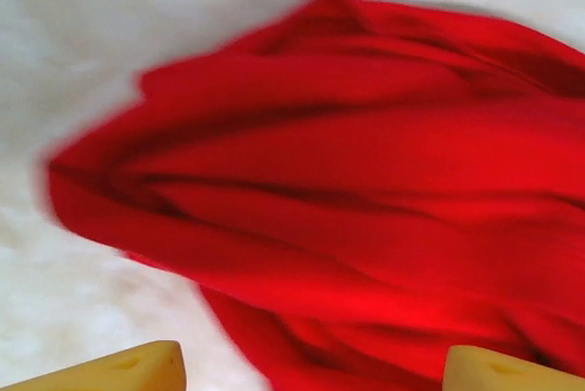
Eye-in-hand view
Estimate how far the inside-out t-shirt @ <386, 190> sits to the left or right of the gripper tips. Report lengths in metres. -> Close to 0.029 m right.
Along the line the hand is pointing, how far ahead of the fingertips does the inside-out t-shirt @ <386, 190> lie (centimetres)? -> Roughly 9.2 cm.
